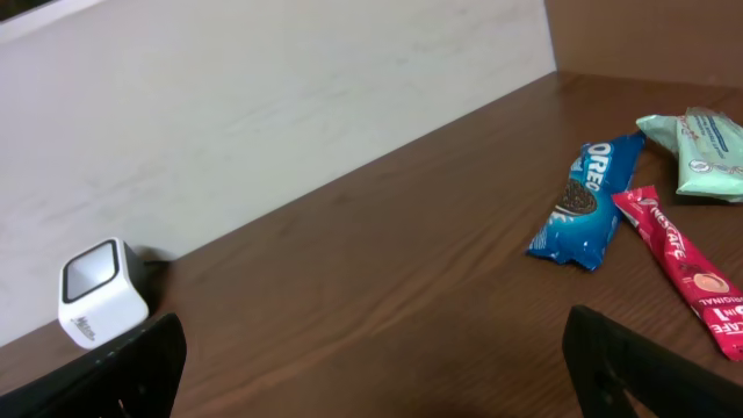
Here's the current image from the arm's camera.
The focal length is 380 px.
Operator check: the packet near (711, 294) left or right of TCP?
right
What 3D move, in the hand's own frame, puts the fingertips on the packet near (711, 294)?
22.2 cm to the right / 8.1 cm down / 12.7 cm forward
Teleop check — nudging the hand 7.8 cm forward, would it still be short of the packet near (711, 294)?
Yes
